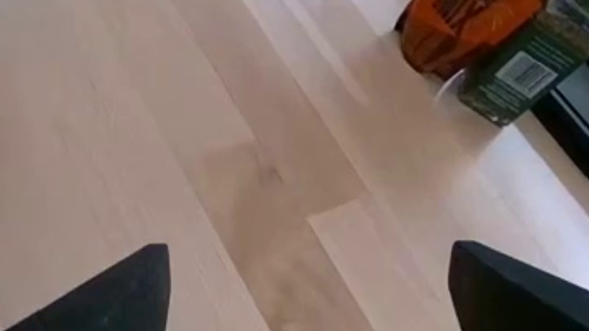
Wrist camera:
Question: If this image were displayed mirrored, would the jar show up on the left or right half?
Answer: left

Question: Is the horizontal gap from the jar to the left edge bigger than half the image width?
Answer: yes

